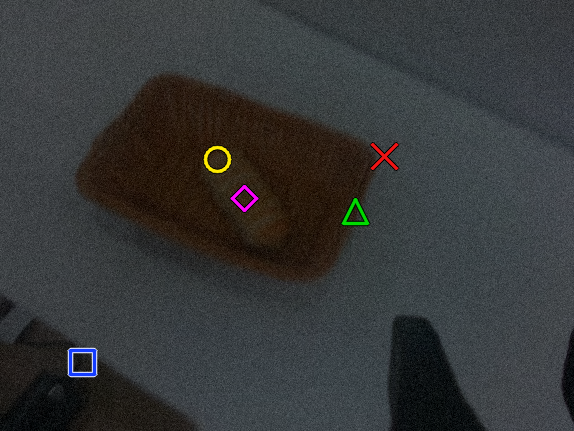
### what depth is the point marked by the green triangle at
58.0cm

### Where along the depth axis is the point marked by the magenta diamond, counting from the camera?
61.5cm

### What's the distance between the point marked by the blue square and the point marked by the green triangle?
112.3cm

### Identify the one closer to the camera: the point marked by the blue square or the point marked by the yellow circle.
the point marked by the yellow circle

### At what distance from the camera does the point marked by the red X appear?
72.3cm

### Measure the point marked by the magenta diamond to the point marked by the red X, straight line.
21.7cm

